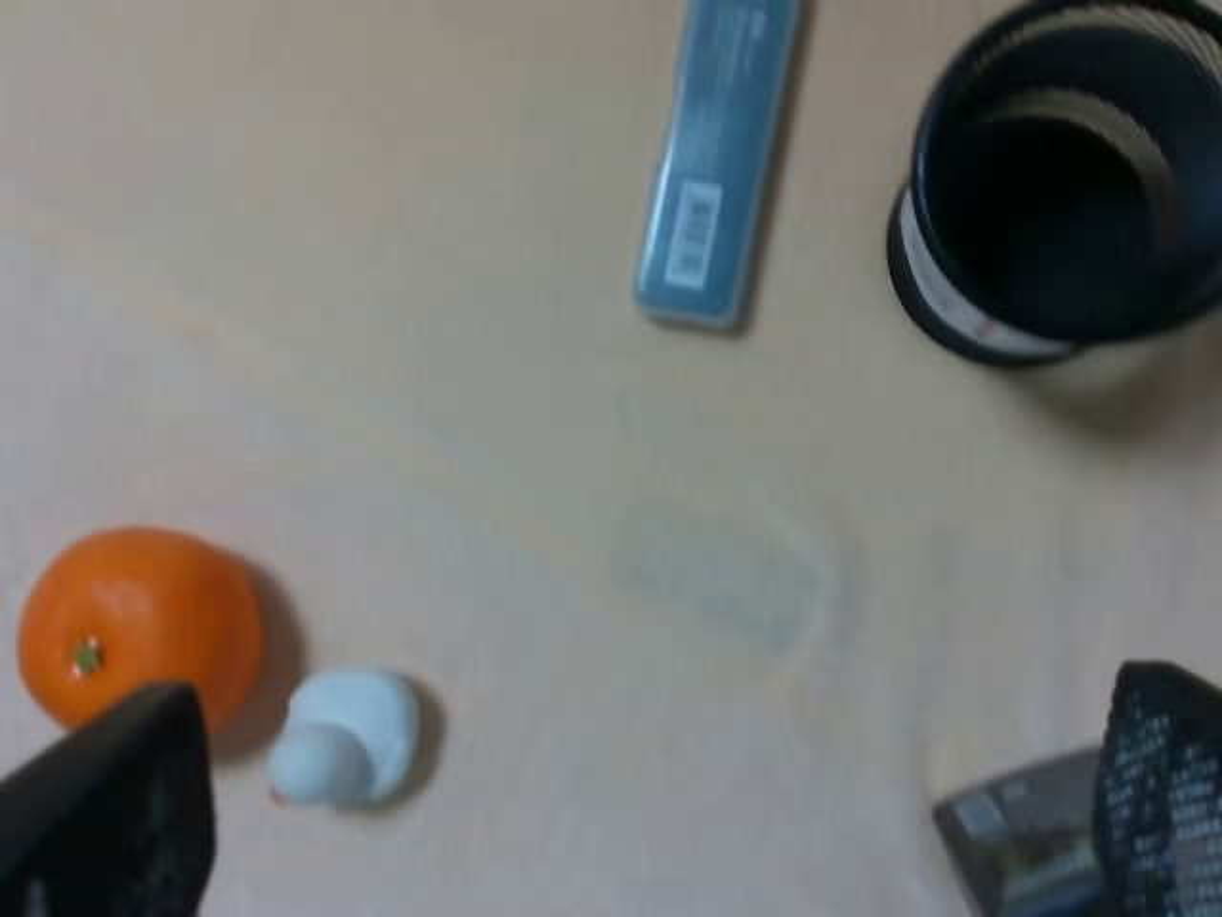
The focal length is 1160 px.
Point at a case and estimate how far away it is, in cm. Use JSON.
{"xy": [718, 151], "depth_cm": 36.6}
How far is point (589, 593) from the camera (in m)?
0.388
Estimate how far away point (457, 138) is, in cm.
39.4
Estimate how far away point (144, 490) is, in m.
0.407
